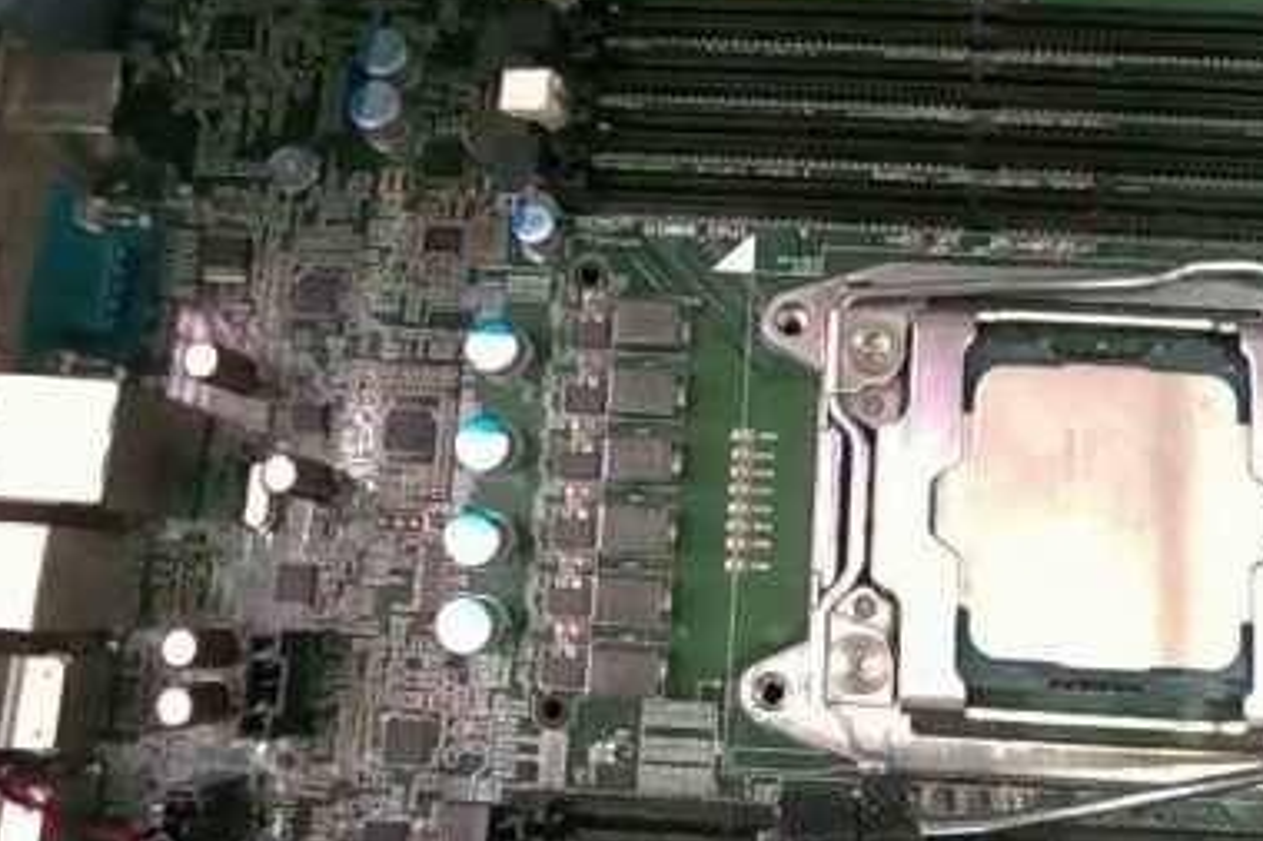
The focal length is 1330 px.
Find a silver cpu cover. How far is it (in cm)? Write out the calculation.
Location: (1145, 530)
Edge pixels: (1092, 275), (1097, 780)
Span in pixels = √((1097 − 1092)² + (780 − 275)²) = 505 px
True span ≈ 7.4 cm
Distance from the camera = focal length × true span / span in pixels = 1330 × 7.4 / 505 = 19.5 cm
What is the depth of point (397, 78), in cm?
20.9
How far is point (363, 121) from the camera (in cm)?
20.5
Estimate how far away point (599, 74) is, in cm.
20.5
